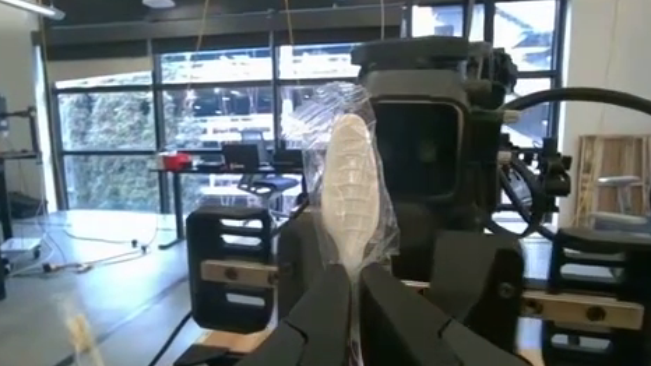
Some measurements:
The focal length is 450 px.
> Can you tell me whether the point at [4, 10] or the point at [38, 250] is closer to the camera? Reply in plain English.
The point at [38, 250], I think.
> Can you tell me whether the point at [224, 37] or the point at [566, 208] is closer to the camera? Reply in plain English.
The point at [566, 208], I think.
> Checking: how far is the point at [83, 85] from my camera right now? Give it in meters. Reply in plain English.
Around 5.02 metres.
